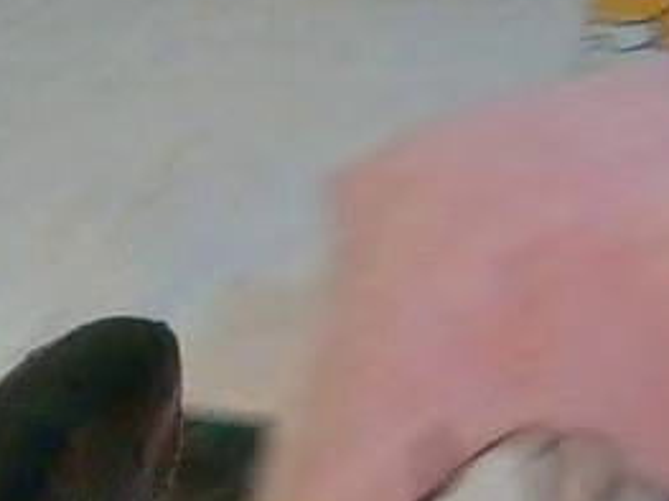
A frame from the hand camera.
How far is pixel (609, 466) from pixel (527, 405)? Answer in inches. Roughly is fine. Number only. 1
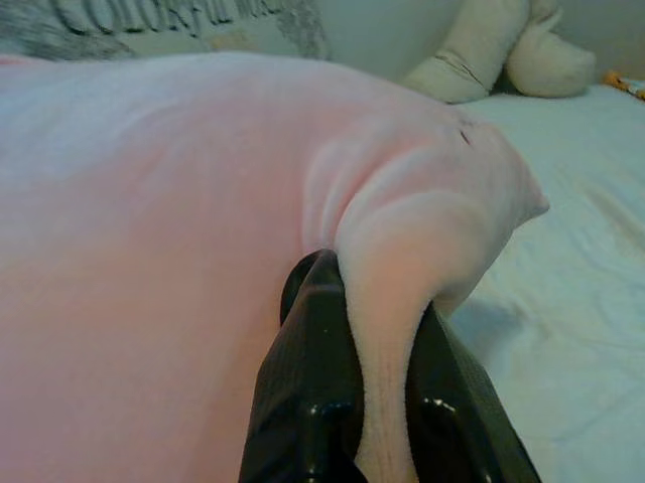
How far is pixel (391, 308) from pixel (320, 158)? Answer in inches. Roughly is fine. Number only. 3
